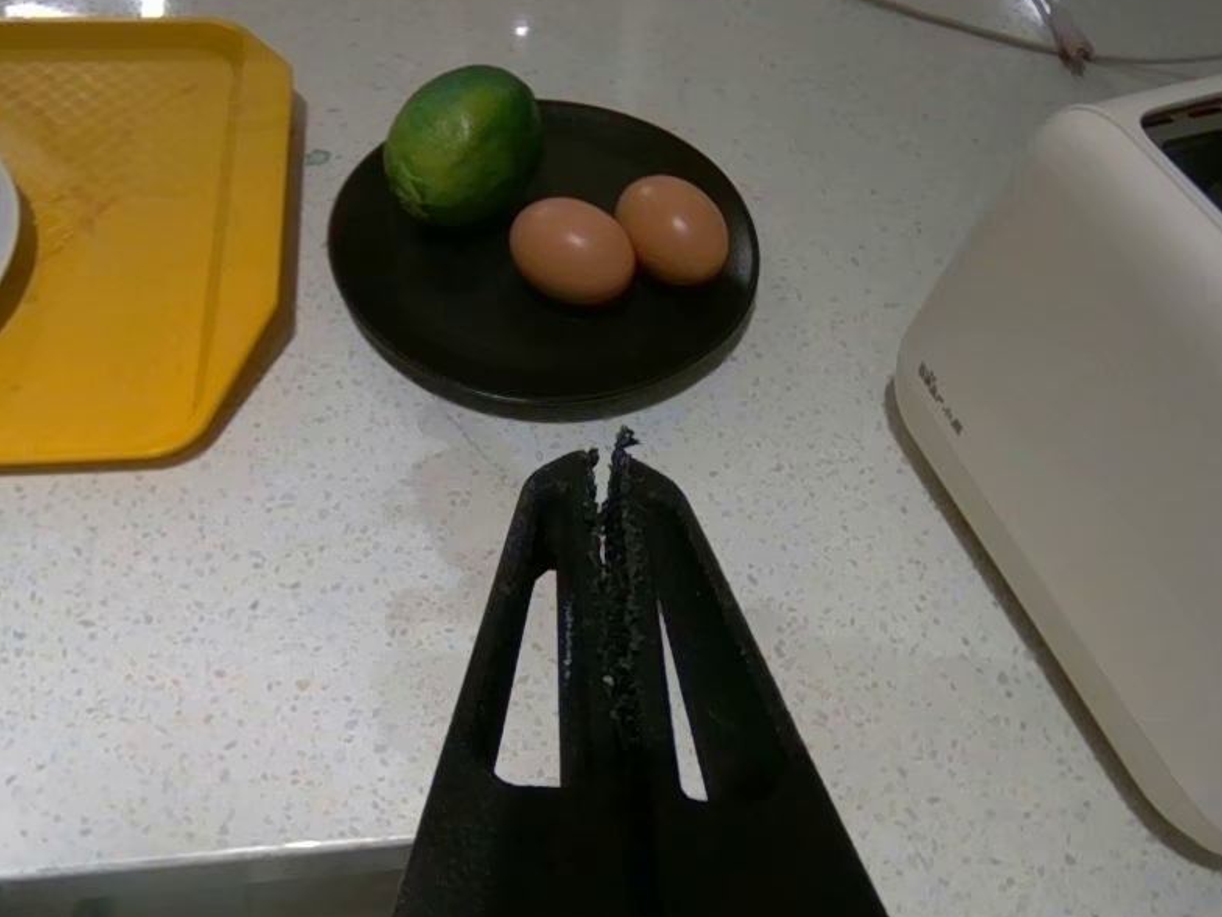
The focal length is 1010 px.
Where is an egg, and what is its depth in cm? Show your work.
Position in the image: (569, 244)
Edges: (510, 230), (633, 271)
Span in pixels = √((633 - 510)² + (271 - 230)²) = 130 px
Real span ≈ 5.8 cm
Distance from the camera = focal length × real span / span in pixels = 1010 × 5.8 / 130 = 45.1 cm
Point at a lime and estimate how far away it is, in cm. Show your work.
Position in the image: (466, 134)
Edges: (387, 174), (539, 118)
Span in pixels = √((539 - 387)² + (174 - 118)²) = 162 px
Real span ≈ 7.5 cm
Distance from the camera = focal length × real span / span in pixels = 1010 × 7.5 / 162 = 46.8 cm
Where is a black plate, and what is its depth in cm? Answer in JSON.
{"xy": [521, 356], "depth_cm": 45.2}
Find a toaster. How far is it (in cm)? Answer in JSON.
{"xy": [1193, 387], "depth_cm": 29.3}
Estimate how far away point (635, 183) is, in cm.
46.4
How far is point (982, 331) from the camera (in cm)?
36.8
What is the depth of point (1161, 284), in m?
0.29
